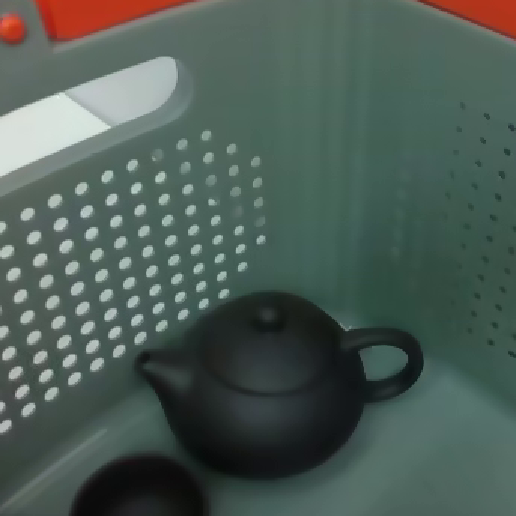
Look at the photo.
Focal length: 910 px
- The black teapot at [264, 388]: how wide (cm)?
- About 8.1 cm across.
